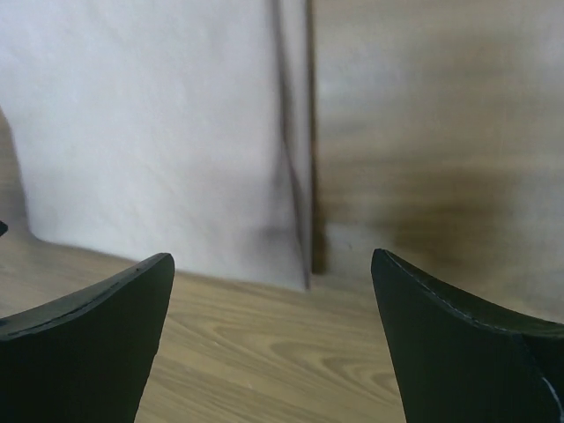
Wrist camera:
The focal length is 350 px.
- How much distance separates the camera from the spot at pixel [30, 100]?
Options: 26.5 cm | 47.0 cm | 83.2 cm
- 26.5 cm
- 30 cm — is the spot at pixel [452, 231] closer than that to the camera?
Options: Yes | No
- Yes
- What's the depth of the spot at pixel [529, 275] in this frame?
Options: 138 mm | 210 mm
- 138 mm
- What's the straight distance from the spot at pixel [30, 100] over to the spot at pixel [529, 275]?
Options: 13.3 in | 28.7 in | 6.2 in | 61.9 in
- 13.3 in
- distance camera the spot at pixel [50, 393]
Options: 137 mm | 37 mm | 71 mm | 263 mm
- 71 mm
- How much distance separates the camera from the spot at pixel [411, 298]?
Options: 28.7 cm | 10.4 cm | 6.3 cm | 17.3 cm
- 10.4 cm
